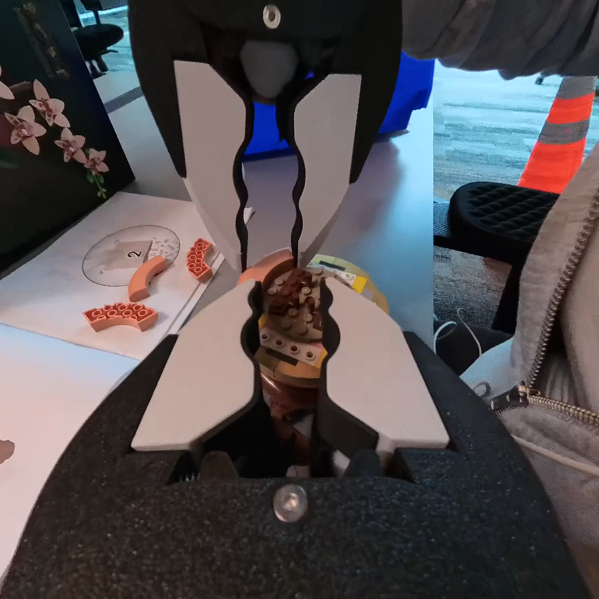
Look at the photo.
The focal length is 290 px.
depth from camera for the surface at <189, 256>
[metres] Answer: 0.259
closer to camera: the surface at <155, 262> or the surface at <385, 435>? Answer: surface at <385, 435>
What's the distance from my viewpoint to the surface at <455, 110>? [metres] Answer: 2.362
Which one is closer to the lens, the surface at <452, 228> or the surface at <481, 424>, in this image? Answer: surface at <481, 424>
Camera-to-surface at <290, 6> range? [metres] Answer: 0.095
How far off is the surface at <155, 262> from the surface at <452, 228>? [metres] Answer: 0.333
